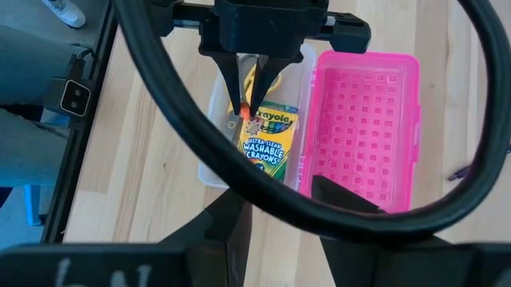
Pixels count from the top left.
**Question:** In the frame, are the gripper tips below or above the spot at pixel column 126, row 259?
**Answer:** Above

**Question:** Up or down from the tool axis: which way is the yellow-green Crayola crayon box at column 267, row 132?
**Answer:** down

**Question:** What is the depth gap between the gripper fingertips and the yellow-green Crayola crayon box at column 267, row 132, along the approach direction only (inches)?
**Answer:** 9.2

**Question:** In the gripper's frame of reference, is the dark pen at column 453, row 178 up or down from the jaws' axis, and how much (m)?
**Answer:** down 0.119

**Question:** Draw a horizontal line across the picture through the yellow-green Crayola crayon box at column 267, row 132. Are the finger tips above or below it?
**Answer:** Below

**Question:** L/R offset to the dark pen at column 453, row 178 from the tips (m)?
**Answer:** right 0.269

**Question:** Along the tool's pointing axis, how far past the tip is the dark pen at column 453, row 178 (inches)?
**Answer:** 8.9

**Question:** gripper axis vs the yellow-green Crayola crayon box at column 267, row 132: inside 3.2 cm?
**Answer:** No

